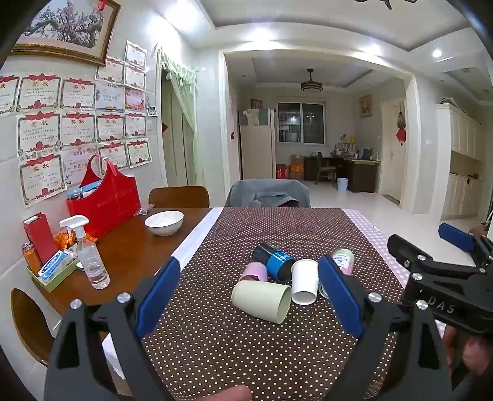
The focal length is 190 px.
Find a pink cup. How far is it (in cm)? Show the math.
Location: (254, 271)
Edge pixels: (243, 271), (267, 271)
Size in the image = 267 − 243 = 24 px
Actual size ≈ 5.5 cm
Distance = focal length × actual size / size in the image = 190 × 5.5 / 24 = 43.5 cm
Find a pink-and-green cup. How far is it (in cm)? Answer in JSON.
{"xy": [344, 259], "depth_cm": 39.9}
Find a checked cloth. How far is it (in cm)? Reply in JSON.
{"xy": [379, 241], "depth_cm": 56.3}
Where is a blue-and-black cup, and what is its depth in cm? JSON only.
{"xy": [274, 261], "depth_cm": 43.7}
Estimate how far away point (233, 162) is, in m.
3.057
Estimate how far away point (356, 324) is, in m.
0.067
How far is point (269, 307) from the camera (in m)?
0.298
